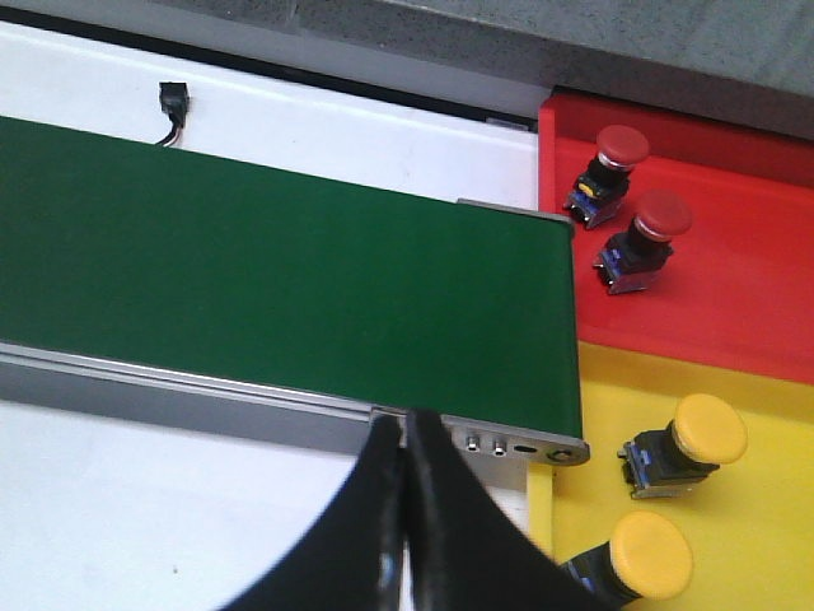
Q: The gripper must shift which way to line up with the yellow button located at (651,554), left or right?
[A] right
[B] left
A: A
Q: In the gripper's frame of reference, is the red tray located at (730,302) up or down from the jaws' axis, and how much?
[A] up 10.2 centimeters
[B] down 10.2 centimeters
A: B
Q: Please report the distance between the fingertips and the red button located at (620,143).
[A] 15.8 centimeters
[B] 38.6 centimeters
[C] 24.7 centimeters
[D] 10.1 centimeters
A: B
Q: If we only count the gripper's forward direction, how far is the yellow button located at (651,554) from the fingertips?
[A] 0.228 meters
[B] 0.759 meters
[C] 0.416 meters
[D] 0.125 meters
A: D
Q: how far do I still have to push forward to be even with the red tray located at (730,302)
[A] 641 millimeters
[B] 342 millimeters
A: B
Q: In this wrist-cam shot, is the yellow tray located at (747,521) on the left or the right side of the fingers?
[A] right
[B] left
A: A
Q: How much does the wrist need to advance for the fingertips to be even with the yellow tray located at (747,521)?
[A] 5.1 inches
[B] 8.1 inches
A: B
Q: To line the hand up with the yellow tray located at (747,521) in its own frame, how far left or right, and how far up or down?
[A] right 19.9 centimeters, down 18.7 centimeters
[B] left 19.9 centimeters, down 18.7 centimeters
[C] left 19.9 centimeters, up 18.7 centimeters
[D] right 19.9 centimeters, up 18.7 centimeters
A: A
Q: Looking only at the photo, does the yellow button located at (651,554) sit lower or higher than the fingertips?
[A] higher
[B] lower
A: B
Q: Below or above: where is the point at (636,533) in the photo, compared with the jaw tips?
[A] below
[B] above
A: A
